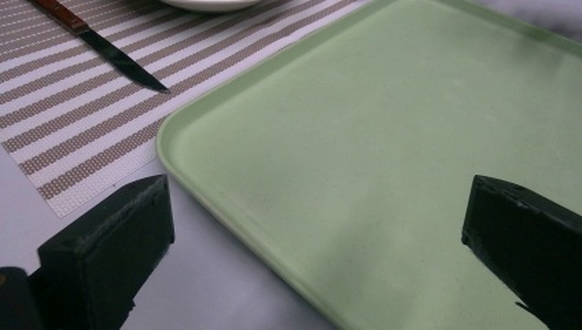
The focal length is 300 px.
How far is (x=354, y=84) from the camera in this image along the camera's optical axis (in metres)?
0.242

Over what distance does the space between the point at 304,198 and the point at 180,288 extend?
78mm

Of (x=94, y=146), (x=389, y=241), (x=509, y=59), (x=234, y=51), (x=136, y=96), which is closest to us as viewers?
(x=389, y=241)

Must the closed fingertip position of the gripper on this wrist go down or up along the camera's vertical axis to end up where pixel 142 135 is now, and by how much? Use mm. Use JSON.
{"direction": "up", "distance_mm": 27}

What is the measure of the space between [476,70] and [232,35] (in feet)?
0.750

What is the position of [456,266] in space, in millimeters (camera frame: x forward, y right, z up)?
(155, 87, -53)

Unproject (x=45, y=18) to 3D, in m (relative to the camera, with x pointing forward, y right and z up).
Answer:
(0.257, -0.213, 0.127)

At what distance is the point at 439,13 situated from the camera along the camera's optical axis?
34.1 cm

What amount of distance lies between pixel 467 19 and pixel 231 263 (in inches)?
14.53

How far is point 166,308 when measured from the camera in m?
0.133

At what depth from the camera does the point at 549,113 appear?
9.72 inches

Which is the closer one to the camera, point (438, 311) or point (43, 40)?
point (438, 311)

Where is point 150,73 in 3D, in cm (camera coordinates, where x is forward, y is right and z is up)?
(22.8, -10.8, 7.0)

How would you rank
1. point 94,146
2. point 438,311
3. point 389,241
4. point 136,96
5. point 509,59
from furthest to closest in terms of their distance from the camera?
point 509,59 → point 136,96 → point 94,146 → point 389,241 → point 438,311

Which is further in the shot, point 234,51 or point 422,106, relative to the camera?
point 234,51

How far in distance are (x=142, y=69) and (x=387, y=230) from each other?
210 mm

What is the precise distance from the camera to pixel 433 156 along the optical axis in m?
0.203

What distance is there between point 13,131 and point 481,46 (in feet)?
1.315

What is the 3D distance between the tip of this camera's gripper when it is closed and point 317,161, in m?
0.078

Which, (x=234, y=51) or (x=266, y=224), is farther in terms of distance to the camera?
(x=234, y=51)

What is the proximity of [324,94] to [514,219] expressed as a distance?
17.5 centimetres

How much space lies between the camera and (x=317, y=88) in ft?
0.768

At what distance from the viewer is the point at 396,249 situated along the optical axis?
0.158 metres

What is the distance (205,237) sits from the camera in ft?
0.508

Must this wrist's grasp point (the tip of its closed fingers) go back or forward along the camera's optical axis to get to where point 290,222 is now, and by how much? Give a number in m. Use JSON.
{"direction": "forward", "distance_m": 0.049}

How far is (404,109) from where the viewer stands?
0.754 ft

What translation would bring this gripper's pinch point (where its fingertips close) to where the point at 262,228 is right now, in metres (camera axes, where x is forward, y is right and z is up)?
(0.045, -0.025, -0.026)
